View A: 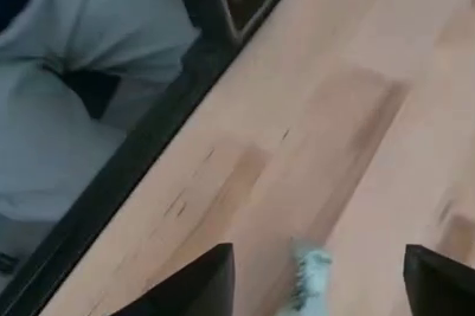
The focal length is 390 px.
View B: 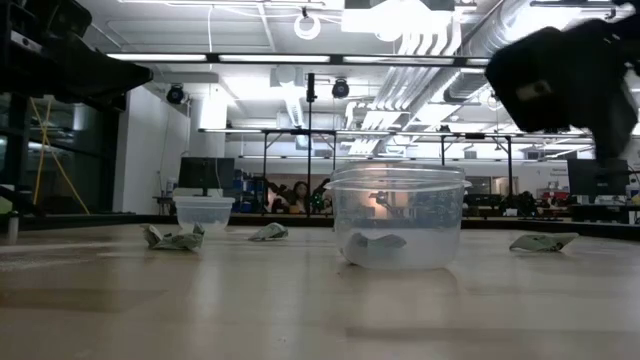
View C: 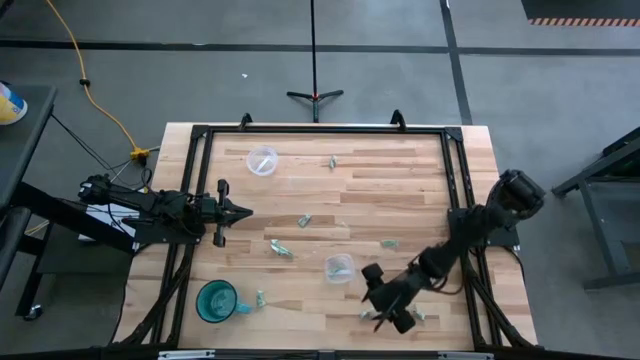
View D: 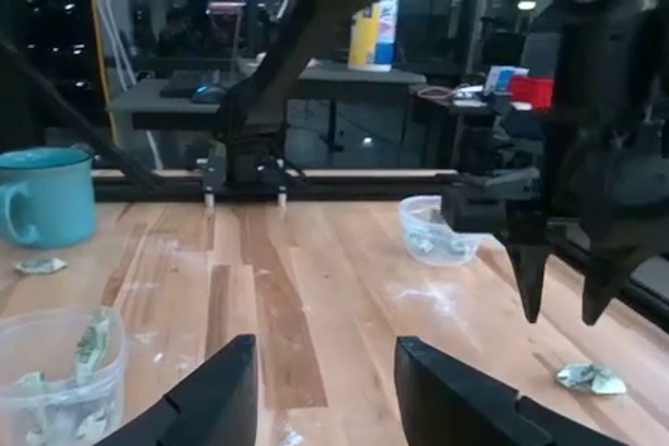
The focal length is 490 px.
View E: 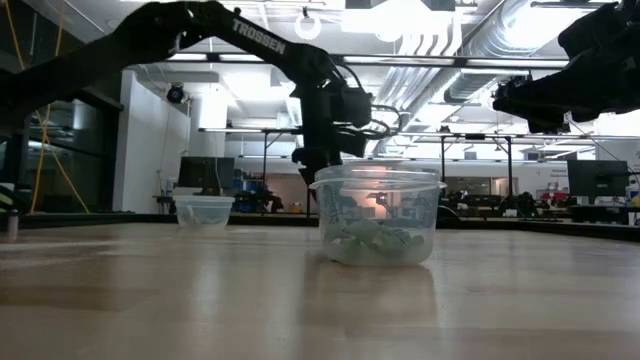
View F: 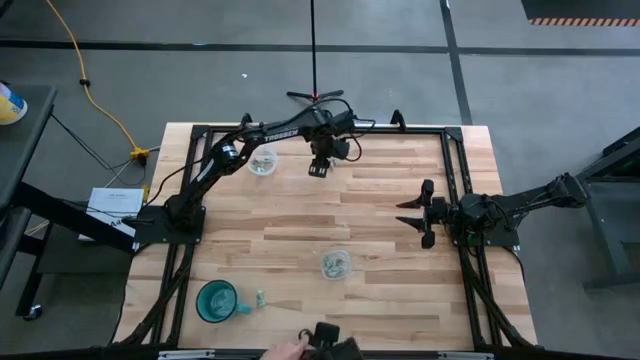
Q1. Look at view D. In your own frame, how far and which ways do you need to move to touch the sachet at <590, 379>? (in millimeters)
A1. Roughly 219 mm to the right, 149 mm down and 217 mm forward.

